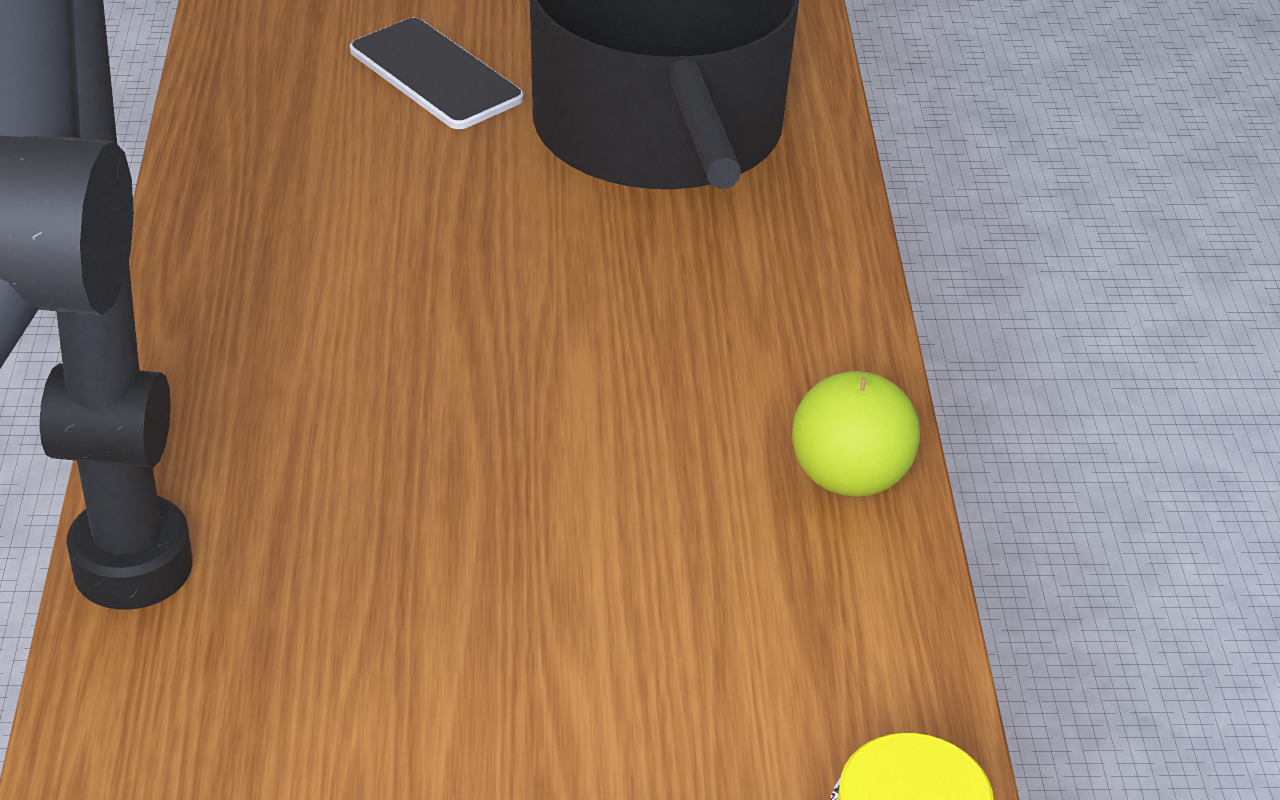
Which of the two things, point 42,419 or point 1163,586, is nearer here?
point 42,419

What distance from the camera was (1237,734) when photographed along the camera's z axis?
2.052 meters

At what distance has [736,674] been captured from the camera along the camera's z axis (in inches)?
47.38

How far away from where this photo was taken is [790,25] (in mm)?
1523

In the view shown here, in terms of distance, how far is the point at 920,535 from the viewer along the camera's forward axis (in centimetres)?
129.3

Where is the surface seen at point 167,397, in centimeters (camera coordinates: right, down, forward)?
(-26.5, -0.1, 117.8)

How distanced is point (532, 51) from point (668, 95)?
0.422 feet

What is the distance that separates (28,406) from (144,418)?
49.99 inches

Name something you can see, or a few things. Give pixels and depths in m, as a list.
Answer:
- pot [643, 96]: 1.495 m

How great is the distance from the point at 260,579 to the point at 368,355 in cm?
21.1

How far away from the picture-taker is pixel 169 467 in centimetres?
131.2

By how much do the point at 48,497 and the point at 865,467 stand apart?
1229 mm

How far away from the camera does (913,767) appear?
102.9 cm

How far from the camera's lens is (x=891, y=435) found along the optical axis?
1.270 meters

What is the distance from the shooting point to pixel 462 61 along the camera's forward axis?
1653mm

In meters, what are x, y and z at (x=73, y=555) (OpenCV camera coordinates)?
(-0.326, 0.090, 1.209)

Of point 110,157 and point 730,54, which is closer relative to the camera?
point 110,157

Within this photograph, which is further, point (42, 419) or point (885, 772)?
point (42, 419)
